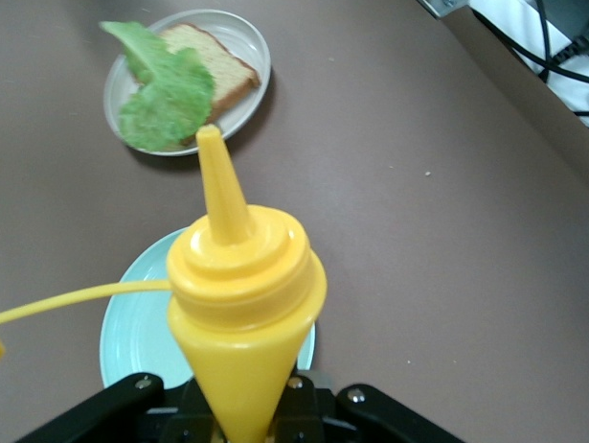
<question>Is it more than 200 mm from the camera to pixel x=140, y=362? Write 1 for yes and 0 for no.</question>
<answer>1</answer>
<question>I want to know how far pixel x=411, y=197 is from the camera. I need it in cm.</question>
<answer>Estimated at 35.4 cm.</answer>
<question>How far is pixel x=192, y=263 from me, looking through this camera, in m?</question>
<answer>About 0.088 m.</answer>
